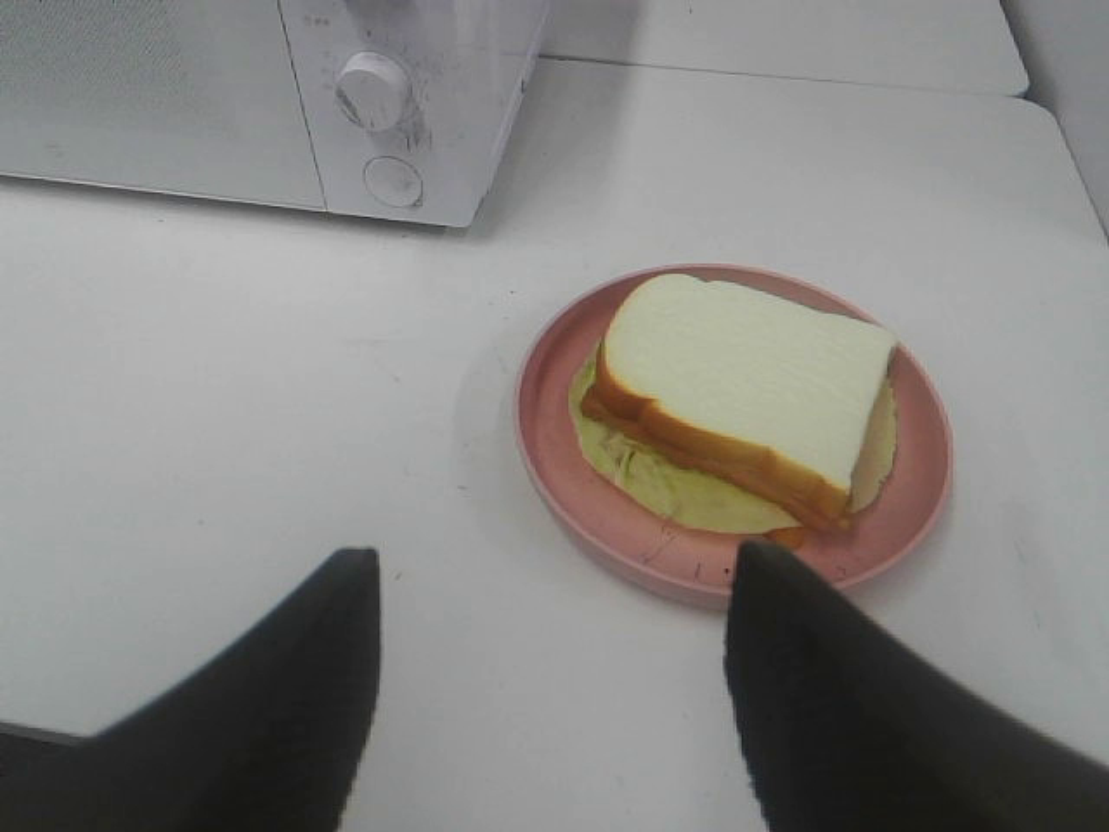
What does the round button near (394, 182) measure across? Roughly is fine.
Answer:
4 centimetres
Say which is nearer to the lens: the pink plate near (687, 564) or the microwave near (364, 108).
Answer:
the pink plate
